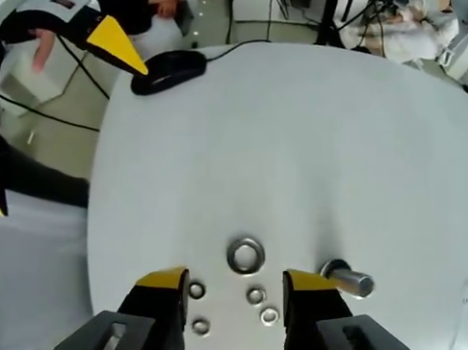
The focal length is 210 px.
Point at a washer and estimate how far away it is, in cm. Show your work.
Position in the image: (244, 241)
Endpoints: (227, 256), (264, 256)
Apparent span = 264 − 227 = 37 px
Real span ≈ 3.4 cm
Distance = focal length × real span / apparent span = 210 × 3.4 / 37 = 19.3 cm
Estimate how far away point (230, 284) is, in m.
0.174
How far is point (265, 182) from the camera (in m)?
0.199
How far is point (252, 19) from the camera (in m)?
1.247
